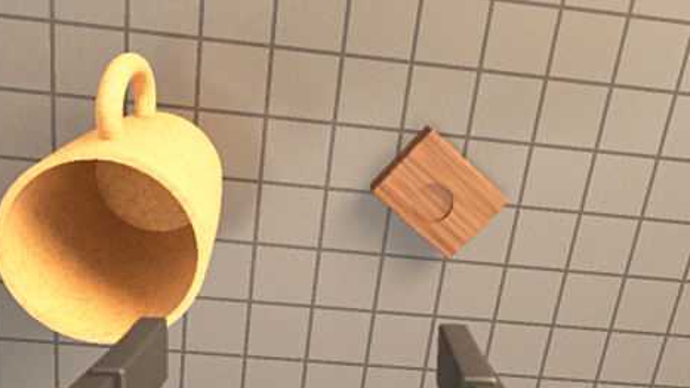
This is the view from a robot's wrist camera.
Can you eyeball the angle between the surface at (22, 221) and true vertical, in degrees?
1
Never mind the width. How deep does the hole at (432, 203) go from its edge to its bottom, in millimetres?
3
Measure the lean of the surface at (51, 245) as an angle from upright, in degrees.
2
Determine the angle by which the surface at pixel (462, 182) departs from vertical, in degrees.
90
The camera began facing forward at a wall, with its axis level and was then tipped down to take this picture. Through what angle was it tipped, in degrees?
71
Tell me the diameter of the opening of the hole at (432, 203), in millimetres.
23
